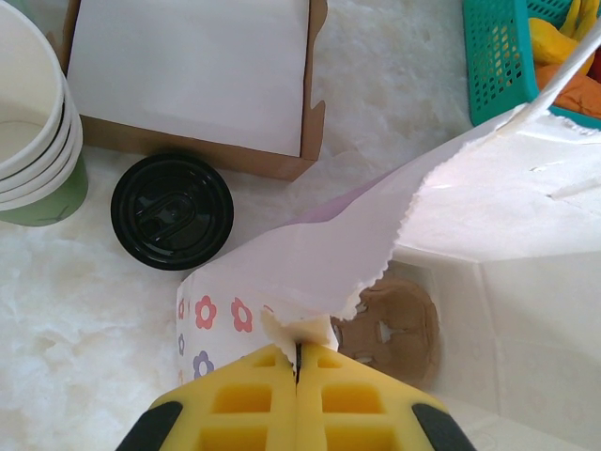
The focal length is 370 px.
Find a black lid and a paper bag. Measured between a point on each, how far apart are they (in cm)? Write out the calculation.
Black lid: at (172, 206), depth ≈ 29.4 cm
Paper bag: at (483, 257), depth ≈ 27.6 cm
Difference across the image ≈ 24.3 cm
Depth difference = 29.4 - 27.6 = 1.8 cm
Total distance = √(difference across the image² + depth difference²) = √(24.3² + 1.8²) = 24.4 cm
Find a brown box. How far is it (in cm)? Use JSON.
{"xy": [100, 133], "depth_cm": 28.3}
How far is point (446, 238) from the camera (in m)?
0.253
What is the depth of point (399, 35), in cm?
44.1
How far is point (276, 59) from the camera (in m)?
0.361
